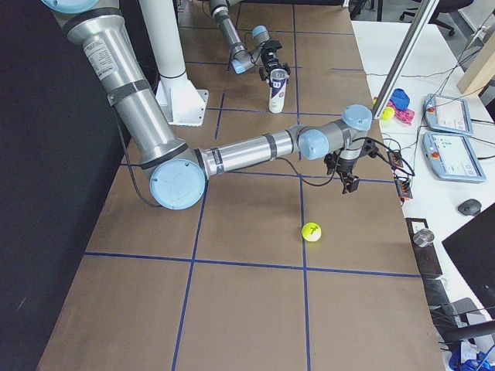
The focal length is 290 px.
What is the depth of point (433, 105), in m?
1.61
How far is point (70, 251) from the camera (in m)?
1.12
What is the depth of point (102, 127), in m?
0.61
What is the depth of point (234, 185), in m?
1.21
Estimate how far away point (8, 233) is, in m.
0.79
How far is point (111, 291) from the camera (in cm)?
96.3
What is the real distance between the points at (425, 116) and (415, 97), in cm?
18.2
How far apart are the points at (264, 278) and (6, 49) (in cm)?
98.0
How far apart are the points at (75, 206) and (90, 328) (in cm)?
45.6
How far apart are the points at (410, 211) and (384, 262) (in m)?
0.36
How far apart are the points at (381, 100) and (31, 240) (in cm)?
149.2
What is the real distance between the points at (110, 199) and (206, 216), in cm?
40.4
